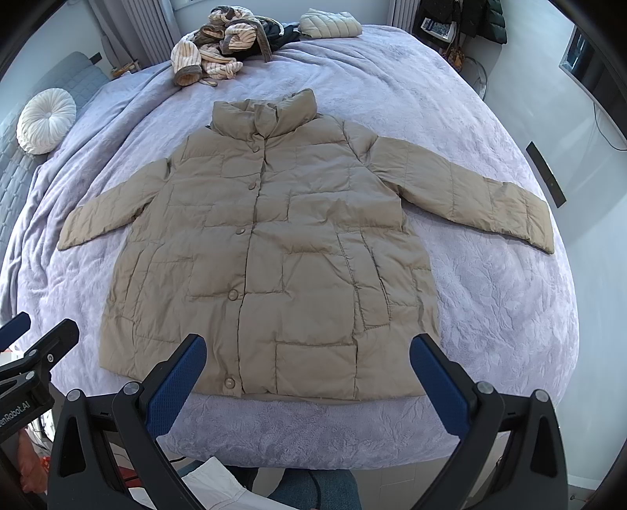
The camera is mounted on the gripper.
<question>Give a pixel on the tan quilted puffer jacket, and its distance along the optical axis in centimeters. Answer 'N/A' if you can't see it.</question>
<answer>(274, 243), 35.1 cm</answer>
<question>What depth does the camera see pixel (361, 447) at? I need it in centimeters.</question>
<answer>26.0</answer>
<question>Locate the lavender bedspread with one point. Answer 'N/A' if you can't see it.</question>
<answer>(502, 290)</answer>
